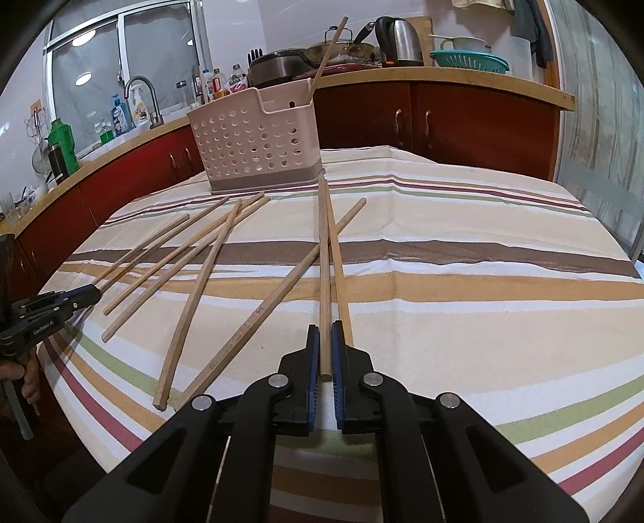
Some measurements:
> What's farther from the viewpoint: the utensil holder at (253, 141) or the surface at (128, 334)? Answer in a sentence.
Between the surface at (128, 334) and the utensil holder at (253, 141), the one that lies farther from the camera is the utensil holder at (253, 141).
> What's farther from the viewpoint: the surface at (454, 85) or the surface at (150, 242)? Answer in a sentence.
Between the surface at (150, 242) and the surface at (454, 85), the one that lies farther from the camera is the surface at (454, 85).
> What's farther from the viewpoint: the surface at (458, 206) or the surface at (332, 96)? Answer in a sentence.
Between the surface at (332, 96) and the surface at (458, 206), the one that lies farther from the camera is the surface at (332, 96).
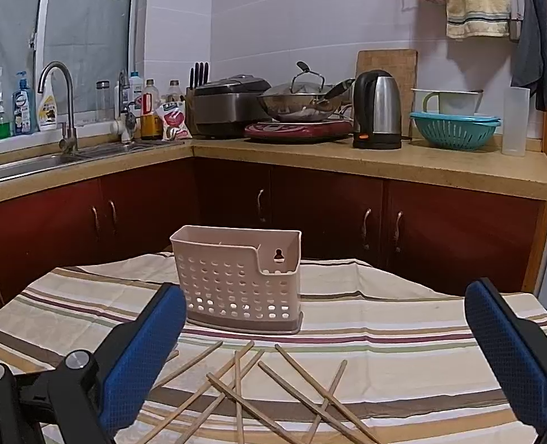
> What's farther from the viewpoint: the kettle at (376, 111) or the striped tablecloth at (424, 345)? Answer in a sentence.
Between the striped tablecloth at (424, 345) and the kettle at (376, 111), the one that lies farther from the camera is the kettle.
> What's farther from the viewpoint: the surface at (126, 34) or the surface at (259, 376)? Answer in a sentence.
Between the surface at (259, 376) and the surface at (126, 34), the one that lies farther from the camera is the surface at (126, 34).
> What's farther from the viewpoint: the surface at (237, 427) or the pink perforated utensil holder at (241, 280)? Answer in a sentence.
Between the pink perforated utensil holder at (241, 280) and the surface at (237, 427), the one that lies farther from the camera is the pink perforated utensil holder at (241, 280).
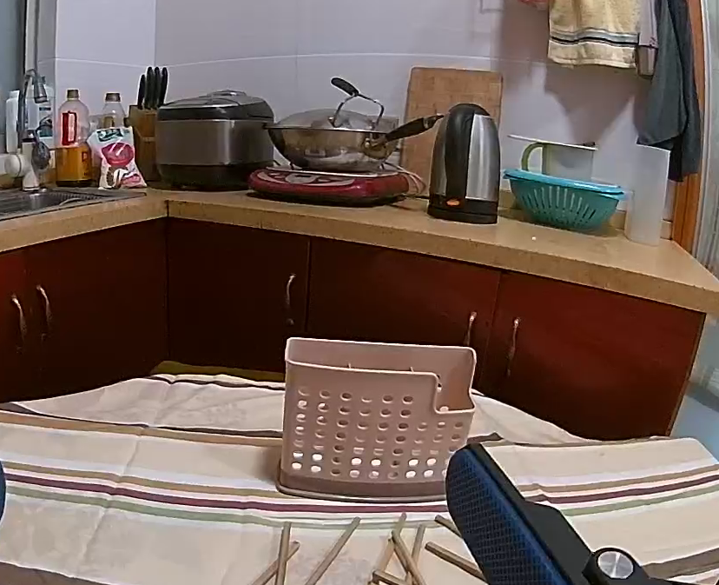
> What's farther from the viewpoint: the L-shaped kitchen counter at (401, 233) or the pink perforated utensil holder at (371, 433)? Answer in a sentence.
Between the pink perforated utensil holder at (371, 433) and the L-shaped kitchen counter at (401, 233), the one that lies farther from the camera is the L-shaped kitchen counter.
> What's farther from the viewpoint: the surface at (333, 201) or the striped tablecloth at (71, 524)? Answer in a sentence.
Between the striped tablecloth at (71, 524) and the surface at (333, 201), the one that lies farther from the camera is the surface at (333, 201).
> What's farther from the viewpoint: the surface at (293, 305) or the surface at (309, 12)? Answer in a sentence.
Between the surface at (309, 12) and the surface at (293, 305), the one that lies farther from the camera is the surface at (309, 12).
